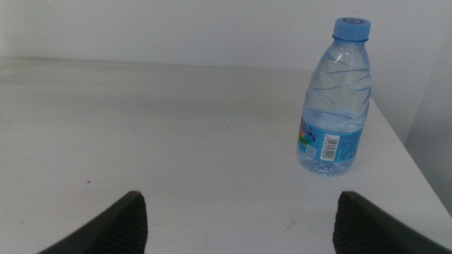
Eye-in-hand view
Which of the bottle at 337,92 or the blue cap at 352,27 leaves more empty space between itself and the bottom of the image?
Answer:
the blue cap
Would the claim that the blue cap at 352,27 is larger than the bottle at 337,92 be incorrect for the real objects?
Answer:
yes
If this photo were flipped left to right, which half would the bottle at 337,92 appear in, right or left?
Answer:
left
